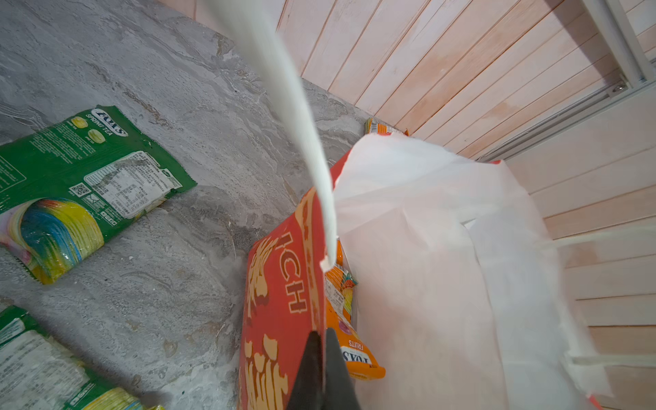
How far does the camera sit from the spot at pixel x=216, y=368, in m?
About 0.258 m from the camera.
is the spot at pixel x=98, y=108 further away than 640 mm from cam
No.
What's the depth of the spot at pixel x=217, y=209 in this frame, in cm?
It's 32.1 cm away.
